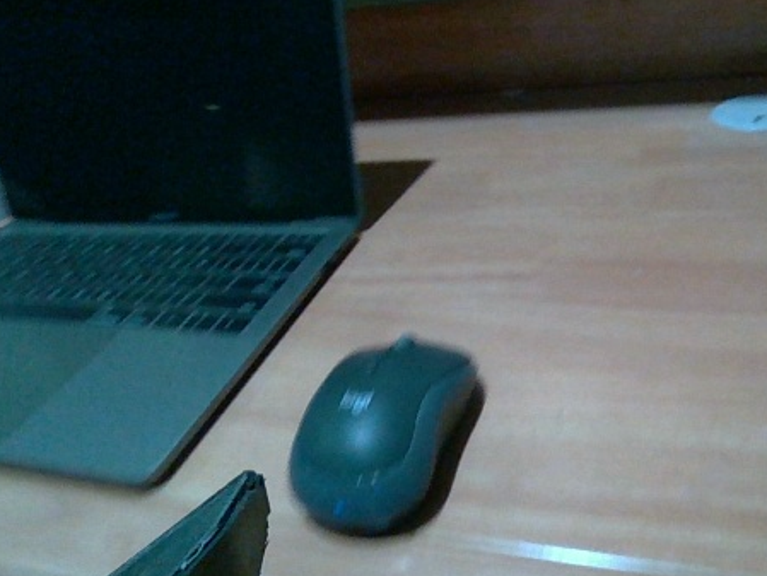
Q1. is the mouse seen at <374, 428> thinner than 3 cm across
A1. No

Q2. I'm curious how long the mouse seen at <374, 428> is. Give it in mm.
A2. 80 mm

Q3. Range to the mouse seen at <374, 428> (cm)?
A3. 23.3 cm

